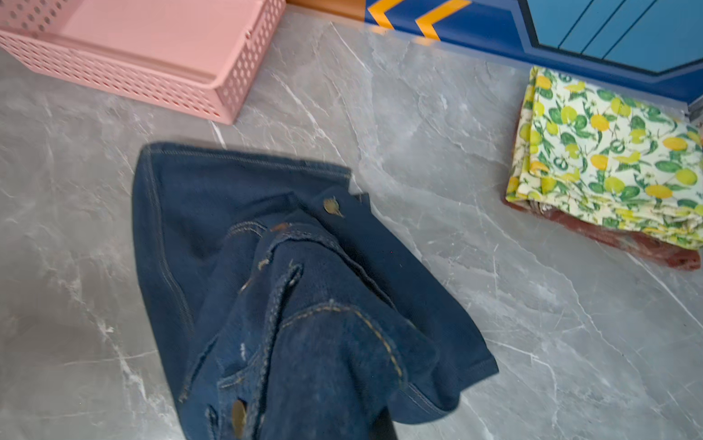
In camera coordinates, pixel column 356, row 18 has a depth of fifty-four centimetres.
From where the picture was taken, pixel column 420, row 47 is about fifty centimetres away.
Of the two, pixel column 87, row 210 and pixel column 420, row 18, the one nearest the camera is pixel column 87, row 210.
The segment joining pixel column 99, row 97 and pixel column 412, row 279 has a length of fifty centimetres.
Pixel column 356, row 18 and pixel column 420, row 47 sit about thirteen centimetres from each other.
Measured from the camera, pixel column 99, row 97 is forty-five centimetres away.
Pixel column 412, row 279 sits thirty-seven centimetres from the camera.
The camera sees pixel column 643, row 390 at a depth of thirty-four centimetres.
